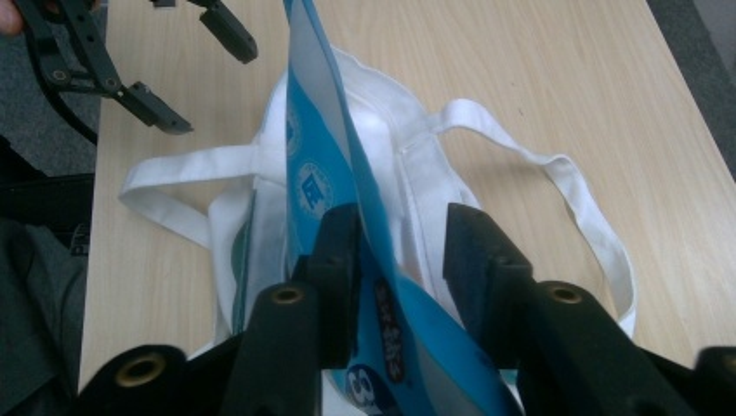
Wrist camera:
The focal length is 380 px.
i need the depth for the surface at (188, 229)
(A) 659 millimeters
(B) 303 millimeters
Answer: (B) 303 millimeters
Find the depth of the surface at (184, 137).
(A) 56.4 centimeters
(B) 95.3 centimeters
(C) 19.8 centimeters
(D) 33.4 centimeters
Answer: (D) 33.4 centimeters
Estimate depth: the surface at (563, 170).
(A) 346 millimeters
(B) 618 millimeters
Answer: (A) 346 millimeters
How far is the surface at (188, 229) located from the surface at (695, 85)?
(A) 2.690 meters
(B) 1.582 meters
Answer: (B) 1.582 meters
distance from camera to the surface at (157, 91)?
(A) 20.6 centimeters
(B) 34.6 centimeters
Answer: (B) 34.6 centimeters
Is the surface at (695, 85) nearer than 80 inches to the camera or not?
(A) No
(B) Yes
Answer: (B) Yes
